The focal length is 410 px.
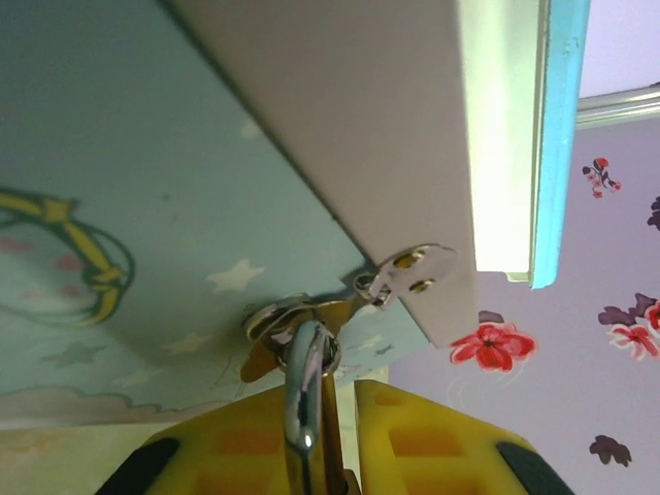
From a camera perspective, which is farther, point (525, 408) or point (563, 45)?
point (525, 408)

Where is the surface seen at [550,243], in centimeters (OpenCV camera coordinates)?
(16.1, -0.2, 29.5)

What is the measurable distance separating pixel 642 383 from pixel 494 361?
0.175 meters

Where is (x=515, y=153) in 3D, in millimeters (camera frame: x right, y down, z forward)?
(117, -60, 255)

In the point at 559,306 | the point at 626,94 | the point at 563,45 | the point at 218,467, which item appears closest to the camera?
the point at 218,467

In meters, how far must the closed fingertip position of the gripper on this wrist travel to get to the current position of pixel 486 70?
0.203

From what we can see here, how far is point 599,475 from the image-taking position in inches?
19.08

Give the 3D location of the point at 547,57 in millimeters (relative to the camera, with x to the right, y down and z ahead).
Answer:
(111, -97, 204)

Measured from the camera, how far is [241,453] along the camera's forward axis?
0.207ft

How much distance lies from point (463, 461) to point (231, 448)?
3.6 cm

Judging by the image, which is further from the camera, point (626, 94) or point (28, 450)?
point (626, 94)

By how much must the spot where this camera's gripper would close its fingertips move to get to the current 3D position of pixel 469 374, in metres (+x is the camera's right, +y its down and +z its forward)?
(0.198, 0.152, 0.479)

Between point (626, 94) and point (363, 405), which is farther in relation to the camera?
point (626, 94)

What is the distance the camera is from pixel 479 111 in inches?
9.72

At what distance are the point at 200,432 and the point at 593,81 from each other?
2.458ft

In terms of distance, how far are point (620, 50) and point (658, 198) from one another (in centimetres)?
21.8

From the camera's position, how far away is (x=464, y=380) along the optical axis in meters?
0.573

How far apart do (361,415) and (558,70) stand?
21.2 centimetres

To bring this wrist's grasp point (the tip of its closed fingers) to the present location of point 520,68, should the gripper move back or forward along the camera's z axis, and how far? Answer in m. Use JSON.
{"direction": "forward", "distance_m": 0.121}

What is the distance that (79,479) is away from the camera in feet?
0.412

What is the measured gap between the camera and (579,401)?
0.520m

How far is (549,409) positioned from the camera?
20.73 inches

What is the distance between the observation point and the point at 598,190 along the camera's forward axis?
615 mm

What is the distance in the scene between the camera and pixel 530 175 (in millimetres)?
262

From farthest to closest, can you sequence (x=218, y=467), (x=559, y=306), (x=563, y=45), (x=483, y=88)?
1. (x=559, y=306)
2. (x=483, y=88)
3. (x=563, y=45)
4. (x=218, y=467)

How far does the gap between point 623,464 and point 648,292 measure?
223mm

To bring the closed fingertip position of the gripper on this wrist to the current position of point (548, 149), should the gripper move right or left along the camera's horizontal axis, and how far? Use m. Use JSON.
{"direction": "right", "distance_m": 0.128}
